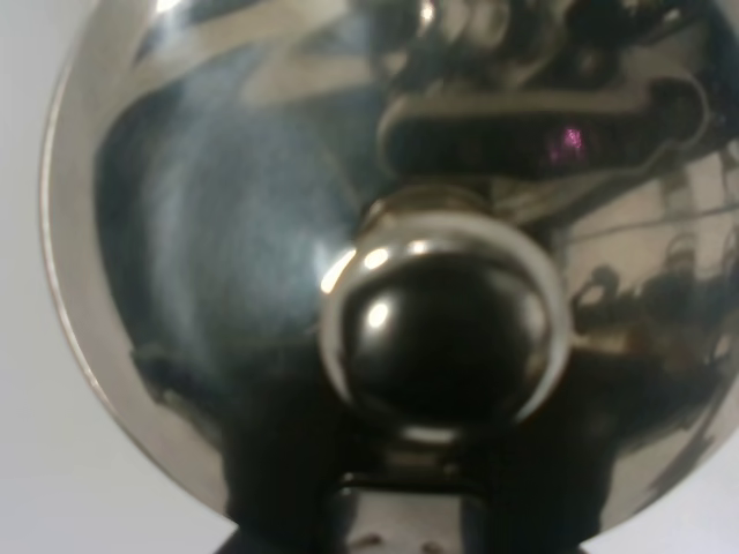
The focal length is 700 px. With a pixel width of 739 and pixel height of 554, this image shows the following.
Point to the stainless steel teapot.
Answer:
(230, 230)

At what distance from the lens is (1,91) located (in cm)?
37.1

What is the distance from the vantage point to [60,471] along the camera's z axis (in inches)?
15.14

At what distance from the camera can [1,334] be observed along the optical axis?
38.0 centimetres
